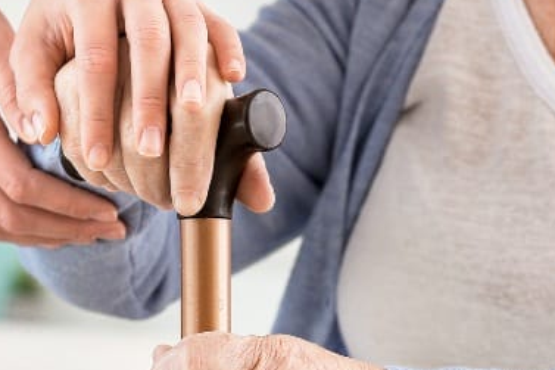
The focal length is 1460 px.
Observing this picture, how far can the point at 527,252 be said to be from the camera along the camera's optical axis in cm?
114

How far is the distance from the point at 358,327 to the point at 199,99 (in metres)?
0.45

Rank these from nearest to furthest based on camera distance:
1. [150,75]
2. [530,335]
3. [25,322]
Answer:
[150,75]
[530,335]
[25,322]

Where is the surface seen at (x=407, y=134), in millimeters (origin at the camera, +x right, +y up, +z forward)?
(111, 43, 1245)

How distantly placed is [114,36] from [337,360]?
0.78ft

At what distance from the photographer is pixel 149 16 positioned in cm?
87

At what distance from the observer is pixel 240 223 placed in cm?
129

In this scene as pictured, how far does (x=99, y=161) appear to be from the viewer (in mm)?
851

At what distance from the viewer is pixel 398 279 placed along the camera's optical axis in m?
1.20

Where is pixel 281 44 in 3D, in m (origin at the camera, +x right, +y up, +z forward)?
(0.00, 0.12, 1.28)

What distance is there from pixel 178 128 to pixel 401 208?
1.41ft

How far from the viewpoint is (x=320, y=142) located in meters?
1.29

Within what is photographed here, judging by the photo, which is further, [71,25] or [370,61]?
[370,61]

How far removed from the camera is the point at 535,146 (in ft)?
3.83

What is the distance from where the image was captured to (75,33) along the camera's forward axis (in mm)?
886

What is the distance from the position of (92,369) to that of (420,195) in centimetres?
137

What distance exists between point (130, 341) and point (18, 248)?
1.30 metres

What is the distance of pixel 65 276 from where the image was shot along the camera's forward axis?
118cm

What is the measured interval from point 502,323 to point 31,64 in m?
0.45

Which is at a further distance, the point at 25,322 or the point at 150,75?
the point at 25,322

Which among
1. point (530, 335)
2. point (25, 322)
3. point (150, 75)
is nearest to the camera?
point (150, 75)

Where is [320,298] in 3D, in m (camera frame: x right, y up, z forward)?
(0.04, -0.10, 1.26)

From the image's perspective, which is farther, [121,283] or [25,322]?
[25,322]
